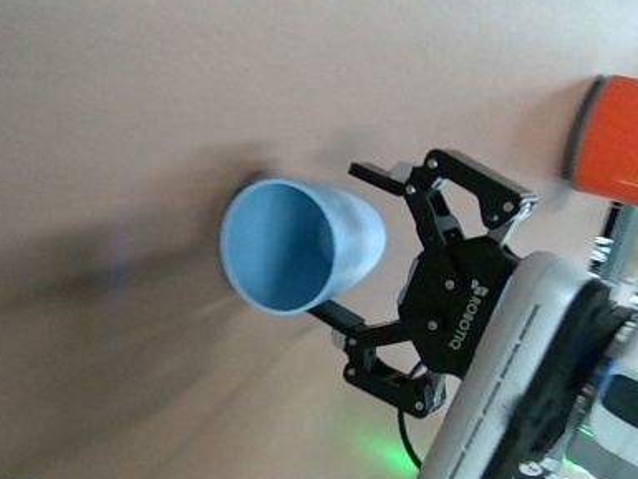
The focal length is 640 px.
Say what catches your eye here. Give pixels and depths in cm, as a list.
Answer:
- cup [297,242]: 42.7 cm

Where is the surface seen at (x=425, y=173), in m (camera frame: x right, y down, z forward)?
(0.059, -0.037, 0.371)

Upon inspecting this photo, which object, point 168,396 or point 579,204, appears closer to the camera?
point 168,396

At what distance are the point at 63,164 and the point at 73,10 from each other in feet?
0.212

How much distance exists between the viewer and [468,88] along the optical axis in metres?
0.631

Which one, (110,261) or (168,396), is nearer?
(110,261)

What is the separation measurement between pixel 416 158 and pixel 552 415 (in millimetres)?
306

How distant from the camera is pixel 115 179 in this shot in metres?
0.307

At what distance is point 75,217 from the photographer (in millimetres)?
293

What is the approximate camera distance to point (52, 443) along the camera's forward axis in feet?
1.046

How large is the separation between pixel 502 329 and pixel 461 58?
346mm

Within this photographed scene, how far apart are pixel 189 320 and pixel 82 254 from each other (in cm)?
9.8

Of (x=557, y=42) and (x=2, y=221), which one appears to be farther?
(x=557, y=42)

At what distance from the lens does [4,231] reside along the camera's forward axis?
0.265 metres

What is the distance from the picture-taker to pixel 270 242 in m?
0.411

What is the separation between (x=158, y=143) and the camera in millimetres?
323

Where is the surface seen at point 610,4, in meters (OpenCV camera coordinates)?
(0.405, -0.326, 0.944)

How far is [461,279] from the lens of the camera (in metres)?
0.350
